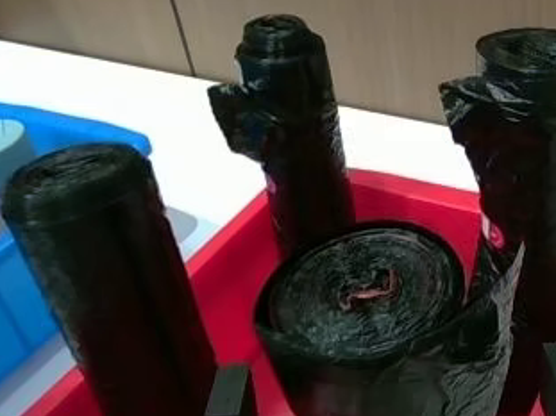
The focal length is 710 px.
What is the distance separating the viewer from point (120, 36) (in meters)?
0.710

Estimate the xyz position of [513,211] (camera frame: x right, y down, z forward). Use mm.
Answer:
(88, 2, 254)

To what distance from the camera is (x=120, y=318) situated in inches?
9.28

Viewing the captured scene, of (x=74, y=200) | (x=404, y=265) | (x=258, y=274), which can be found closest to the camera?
(x=404, y=265)

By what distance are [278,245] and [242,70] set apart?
0.093 m

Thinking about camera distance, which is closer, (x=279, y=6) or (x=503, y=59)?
(x=503, y=59)

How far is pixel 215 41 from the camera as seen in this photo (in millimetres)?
631

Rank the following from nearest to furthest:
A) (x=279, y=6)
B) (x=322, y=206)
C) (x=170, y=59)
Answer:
(x=322, y=206), (x=279, y=6), (x=170, y=59)

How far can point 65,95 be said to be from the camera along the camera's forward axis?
69.4 cm

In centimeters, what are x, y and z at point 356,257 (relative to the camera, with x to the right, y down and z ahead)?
(1.9, 1.2, 16.7)

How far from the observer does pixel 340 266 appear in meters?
0.165

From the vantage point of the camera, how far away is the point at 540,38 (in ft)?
0.796

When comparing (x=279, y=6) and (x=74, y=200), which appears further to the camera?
(x=279, y=6)

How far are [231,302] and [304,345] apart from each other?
0.650 feet

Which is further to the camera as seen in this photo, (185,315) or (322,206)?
(322,206)

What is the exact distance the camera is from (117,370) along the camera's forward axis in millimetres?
248

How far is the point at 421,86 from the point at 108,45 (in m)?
0.359

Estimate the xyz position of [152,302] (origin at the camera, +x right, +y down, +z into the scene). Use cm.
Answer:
(-3.9, 3.0, 23.8)

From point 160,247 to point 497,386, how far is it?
0.115 meters

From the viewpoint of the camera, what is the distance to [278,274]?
0.556ft

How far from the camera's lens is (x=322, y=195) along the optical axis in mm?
322

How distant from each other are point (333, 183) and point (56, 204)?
13.8 cm

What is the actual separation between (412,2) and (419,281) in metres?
0.366
